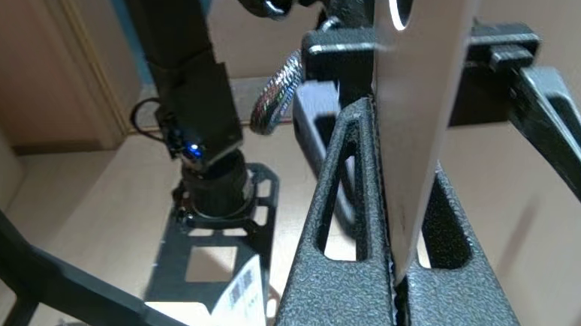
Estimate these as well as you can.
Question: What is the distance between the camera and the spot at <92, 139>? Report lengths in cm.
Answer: 154.3 cm.

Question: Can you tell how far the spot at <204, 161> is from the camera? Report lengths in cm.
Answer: 59.7 cm.

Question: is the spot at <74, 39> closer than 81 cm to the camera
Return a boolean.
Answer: False

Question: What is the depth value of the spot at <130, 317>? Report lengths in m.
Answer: 0.339 m.

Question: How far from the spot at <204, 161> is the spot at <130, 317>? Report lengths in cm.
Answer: 27.9 cm.

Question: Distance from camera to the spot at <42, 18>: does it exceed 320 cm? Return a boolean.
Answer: False

